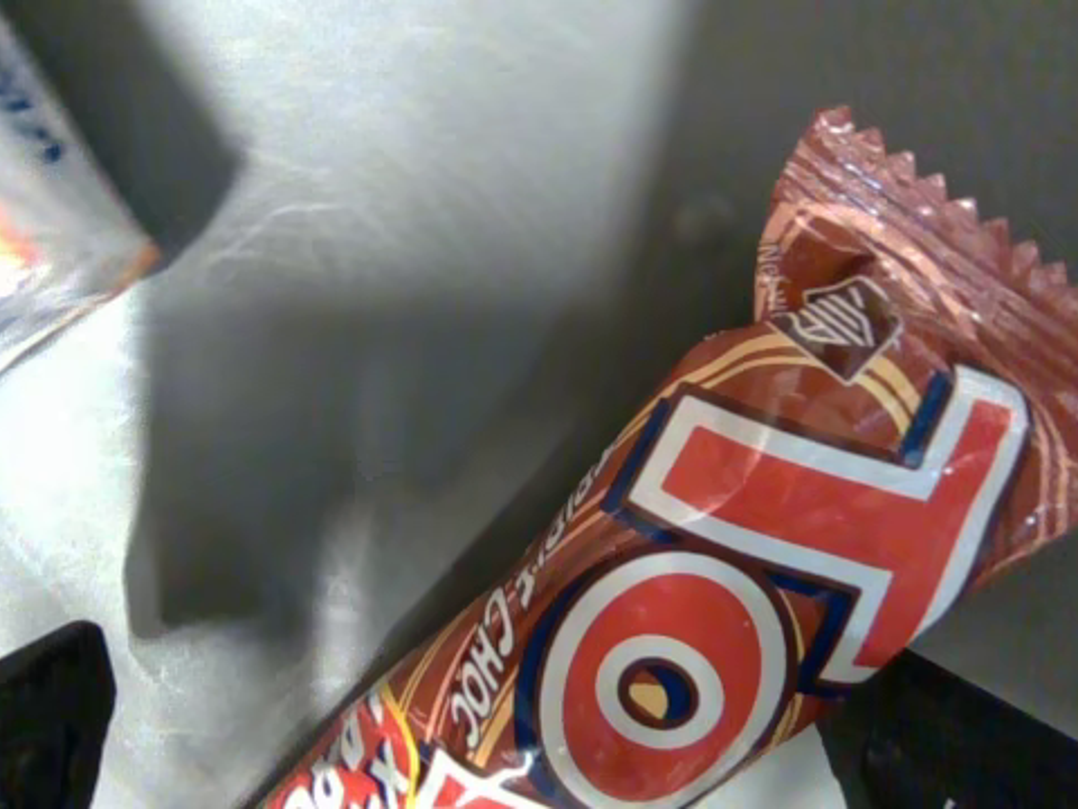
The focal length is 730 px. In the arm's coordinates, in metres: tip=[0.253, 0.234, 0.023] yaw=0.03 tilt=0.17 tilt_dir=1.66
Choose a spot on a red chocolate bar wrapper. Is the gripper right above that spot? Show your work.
Red chocolate bar wrapper: pixel (868, 448)
Spot straight below the gripper: (455, 662)
Gap right in the image ≈ 0.038 m
Gap up in the image ≈ 0.037 m
Image right, in the arm's axes = (cos(yaw), sin(yaw)) = (cos(0.03), sin(0.03)) = (1.000, 0.030)
Image up, in the arm's axes = (-sin(yaw), cos(yaw)) = (-0.030, 1.000)
Move = gap right · image right + gap up · image up = 0.038 · (1.000, 0.030) + 0.037 · (-0.030, 1.000) = (0.037, 0.038) m
New position = tip + move = (0.253, 0.234) + (0.037, 0.038) = (0.290, 0.272) m
Length of the move = √(0.037² + 0.038²) = 0.053 m
Lined up (within 0.02 m)? 0.053 ≥ 0.02, so no
